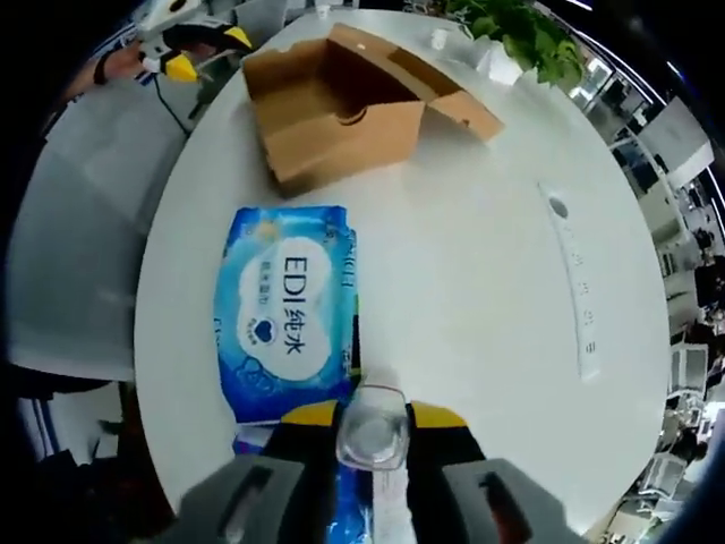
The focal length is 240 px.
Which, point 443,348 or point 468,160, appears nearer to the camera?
point 443,348

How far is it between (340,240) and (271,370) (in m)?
0.113

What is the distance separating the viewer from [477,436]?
188mm

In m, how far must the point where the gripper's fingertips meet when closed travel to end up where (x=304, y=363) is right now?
0.071

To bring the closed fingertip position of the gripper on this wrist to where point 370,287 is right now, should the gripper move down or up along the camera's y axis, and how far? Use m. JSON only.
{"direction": "up", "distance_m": 0.059}

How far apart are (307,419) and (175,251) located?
25.9 centimetres

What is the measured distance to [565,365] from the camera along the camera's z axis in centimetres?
21.1

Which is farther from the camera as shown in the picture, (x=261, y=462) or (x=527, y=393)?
(x=527, y=393)

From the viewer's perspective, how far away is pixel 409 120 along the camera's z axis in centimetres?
18.8

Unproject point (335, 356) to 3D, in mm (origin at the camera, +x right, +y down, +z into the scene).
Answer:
(-27, 48, 168)

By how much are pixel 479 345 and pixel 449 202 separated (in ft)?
0.516

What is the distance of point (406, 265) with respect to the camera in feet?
0.732

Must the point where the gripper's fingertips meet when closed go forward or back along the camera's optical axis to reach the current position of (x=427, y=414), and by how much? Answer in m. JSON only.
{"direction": "back", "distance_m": 0.034}

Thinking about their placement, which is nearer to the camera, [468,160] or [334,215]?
[334,215]

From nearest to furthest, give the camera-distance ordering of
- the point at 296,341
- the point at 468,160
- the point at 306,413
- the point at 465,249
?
the point at 306,413 → the point at 296,341 → the point at 465,249 → the point at 468,160

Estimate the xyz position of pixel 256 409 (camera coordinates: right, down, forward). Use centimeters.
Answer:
(-8.9, 9.1, 15.1)

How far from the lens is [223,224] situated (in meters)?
0.218

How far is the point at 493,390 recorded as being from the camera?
200 mm

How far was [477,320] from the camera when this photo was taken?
216 millimetres

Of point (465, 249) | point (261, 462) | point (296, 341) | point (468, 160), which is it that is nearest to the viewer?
point (261, 462)

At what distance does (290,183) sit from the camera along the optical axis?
8.14 inches

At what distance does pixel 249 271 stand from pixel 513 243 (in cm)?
27.4

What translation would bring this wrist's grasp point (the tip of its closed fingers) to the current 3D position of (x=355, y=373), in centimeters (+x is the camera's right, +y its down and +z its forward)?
(-2.6, 1.5, 6.7)

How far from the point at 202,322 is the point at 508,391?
0.315 metres

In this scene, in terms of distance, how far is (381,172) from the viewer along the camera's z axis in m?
0.248

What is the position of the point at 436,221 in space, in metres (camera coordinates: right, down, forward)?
(0.067, -0.073, 0.238)

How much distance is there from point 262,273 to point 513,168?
14.02 inches
